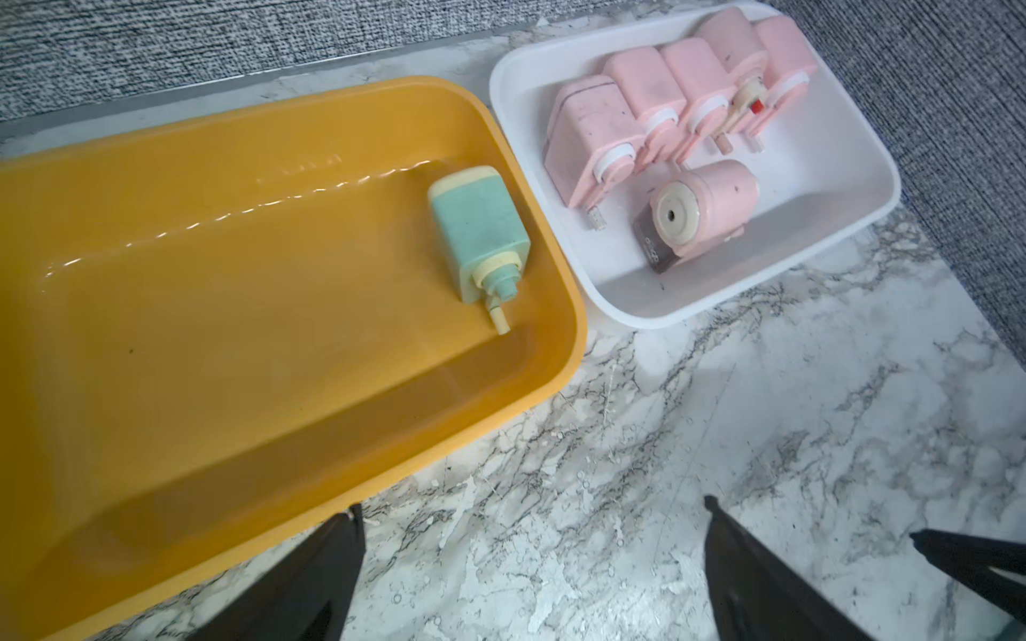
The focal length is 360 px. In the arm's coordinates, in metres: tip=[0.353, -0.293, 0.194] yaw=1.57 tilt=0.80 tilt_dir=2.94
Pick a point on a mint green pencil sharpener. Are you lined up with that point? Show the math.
Mint green pencil sharpener: at (486, 241)
Going straight down, the gripper lands at: (476, 479)
Error right in the picture ≈ -0.004 m
Error up in the picture ≈ 0.138 m
Picture right, in the arm's axes = (cos(yaw), sin(yaw)) = (cos(1.57), sin(1.57)) = (0.001, 1.000)
Picture up, in the arm's axes = (-sin(yaw), cos(yaw)) = (-1.000, 0.001)
Move = error right × picture right + error up × picture up = -0.004 × (0.001, 1.000) + 0.138 × (-1.000, 0.001) = (-0.138, -0.004) m
Target = tip + move = (0.353, -0.293) + (-0.138, -0.004) = (0.215, -0.297) m
Distance to move = √((-0.138)² + (-0.004)²) = 0.138 m
Lined up (within 0.02 m)? 0.138 ≥ 0.02, so no
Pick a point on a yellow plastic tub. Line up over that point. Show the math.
Yellow plastic tub: at (247, 352)
Going straight down, the gripper lands at: (476, 479)
Error right in the picture ≈ -0.167 m
Error up in the picture ≈ 0.082 m
Picture right, in the arm's axes = (cos(yaw), sin(yaw)) = (cos(1.57), sin(1.57)) = (0.001, 1.000)
Picture up, in the arm's axes = (-sin(yaw), cos(yaw)) = (-1.000, 0.001)
Move = error right × picture right + error up × picture up = -0.167 × (0.001, 1.000) + 0.082 × (-1.000, 0.001) = (-0.082, -0.167) m
Target = tip + move = (0.353, -0.293) + (-0.082, -0.167) = (0.271, -0.460) m
Distance to move = √((-0.082)² + (-0.167)²) = 0.186 m
Lined up before moving (within 0.02 m)? 0.186 ≥ 0.02, so no
